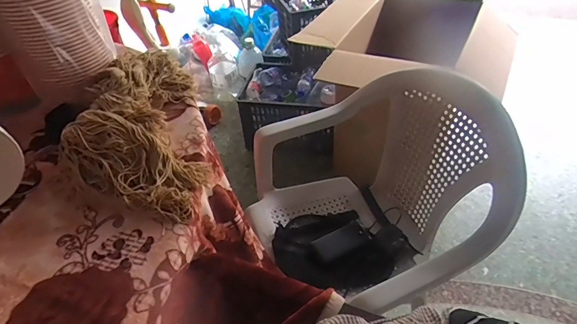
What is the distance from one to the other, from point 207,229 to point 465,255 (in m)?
0.468

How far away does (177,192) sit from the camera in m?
0.586

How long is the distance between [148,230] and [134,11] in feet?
3.905

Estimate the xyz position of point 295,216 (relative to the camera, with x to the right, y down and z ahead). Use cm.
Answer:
(2.0, 15.1, 101.6)

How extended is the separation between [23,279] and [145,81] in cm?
40.9

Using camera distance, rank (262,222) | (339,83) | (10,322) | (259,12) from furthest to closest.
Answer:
(259,12), (339,83), (262,222), (10,322)

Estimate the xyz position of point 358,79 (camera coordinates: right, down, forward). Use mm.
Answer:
(217, -253, 1139)

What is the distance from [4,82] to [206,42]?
145.9 centimetres

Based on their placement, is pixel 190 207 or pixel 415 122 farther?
pixel 415 122

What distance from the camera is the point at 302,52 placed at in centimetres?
170.2

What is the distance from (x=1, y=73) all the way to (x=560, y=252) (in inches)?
67.40

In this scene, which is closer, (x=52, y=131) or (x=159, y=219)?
(x=159, y=219)

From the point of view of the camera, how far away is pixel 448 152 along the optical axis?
0.823 metres

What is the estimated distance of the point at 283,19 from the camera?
1.692 metres

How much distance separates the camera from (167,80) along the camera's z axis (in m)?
0.800

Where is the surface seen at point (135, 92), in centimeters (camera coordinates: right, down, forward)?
(-29.7, -13.5, 71.7)

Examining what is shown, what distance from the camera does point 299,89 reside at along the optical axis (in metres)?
1.668

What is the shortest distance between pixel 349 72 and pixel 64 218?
0.863 m

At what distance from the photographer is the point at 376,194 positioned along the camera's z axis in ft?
3.503

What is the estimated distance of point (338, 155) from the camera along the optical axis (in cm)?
153.4

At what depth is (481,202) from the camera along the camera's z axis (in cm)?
151.5

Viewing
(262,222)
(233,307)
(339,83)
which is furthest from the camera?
(339,83)

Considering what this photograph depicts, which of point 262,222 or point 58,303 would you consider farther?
point 262,222
